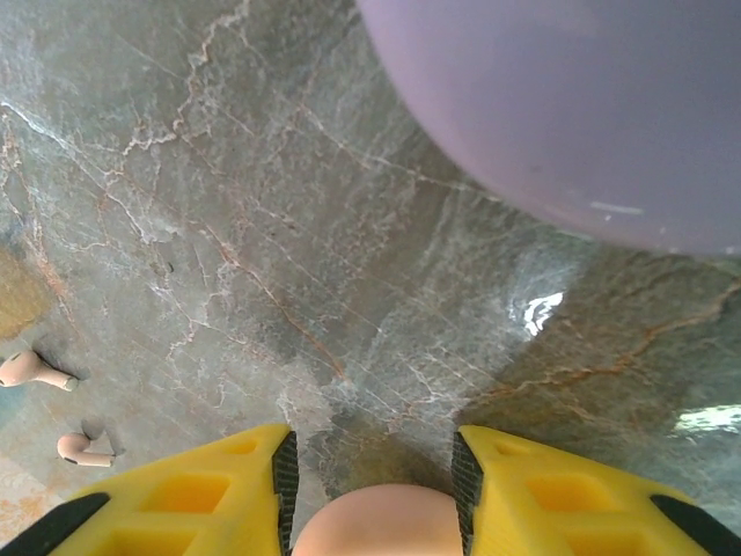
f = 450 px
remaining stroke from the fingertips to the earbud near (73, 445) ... 111 millimetres
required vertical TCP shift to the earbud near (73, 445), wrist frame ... 119 millimetres down
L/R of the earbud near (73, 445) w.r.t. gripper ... left
